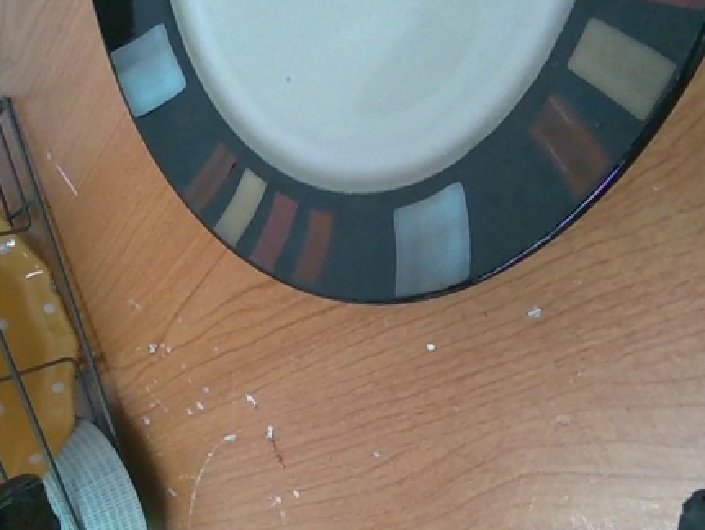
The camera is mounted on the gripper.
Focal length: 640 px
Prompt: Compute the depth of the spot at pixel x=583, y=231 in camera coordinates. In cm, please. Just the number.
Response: 17.2

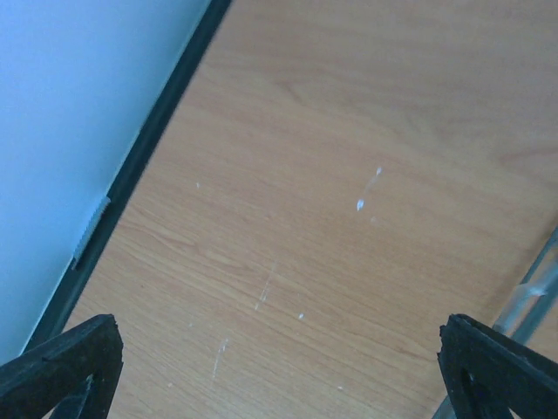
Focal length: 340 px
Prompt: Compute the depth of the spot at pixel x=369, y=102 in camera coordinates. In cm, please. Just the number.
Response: 31.6

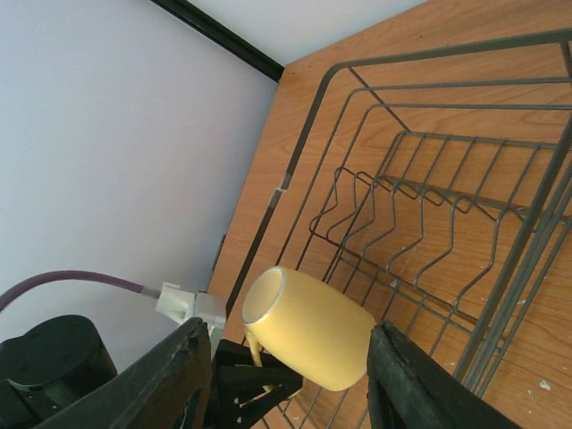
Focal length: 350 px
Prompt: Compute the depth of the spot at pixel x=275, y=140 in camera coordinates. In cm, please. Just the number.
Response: 68.4

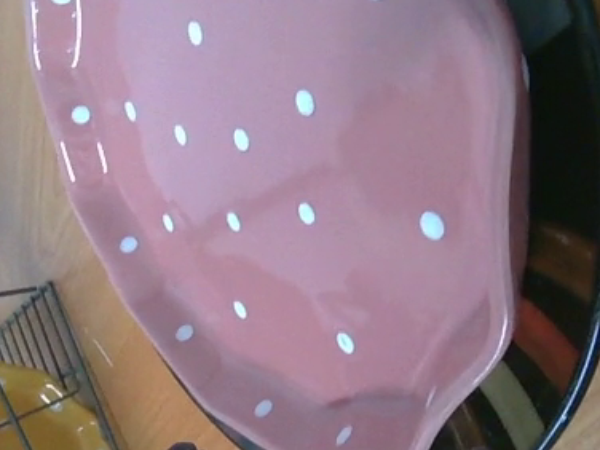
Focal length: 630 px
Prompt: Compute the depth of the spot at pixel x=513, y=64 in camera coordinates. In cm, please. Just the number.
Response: 10.3

